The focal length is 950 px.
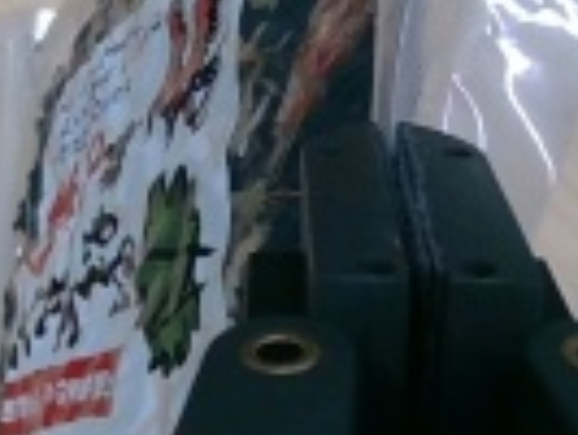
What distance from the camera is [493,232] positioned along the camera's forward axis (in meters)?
0.085

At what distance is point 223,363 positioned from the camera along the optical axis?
0.071 m

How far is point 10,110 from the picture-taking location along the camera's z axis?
36.1 cm

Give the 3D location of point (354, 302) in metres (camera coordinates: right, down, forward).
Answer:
(0.005, 0.007, 0.080)

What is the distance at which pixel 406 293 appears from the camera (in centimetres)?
8.0

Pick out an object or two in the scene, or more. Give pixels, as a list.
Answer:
- bag [189, 123]

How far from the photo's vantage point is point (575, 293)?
362mm

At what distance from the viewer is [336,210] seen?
90 mm

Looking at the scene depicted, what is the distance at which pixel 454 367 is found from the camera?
0.079 meters

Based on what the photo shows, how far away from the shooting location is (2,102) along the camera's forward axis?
0.362 meters
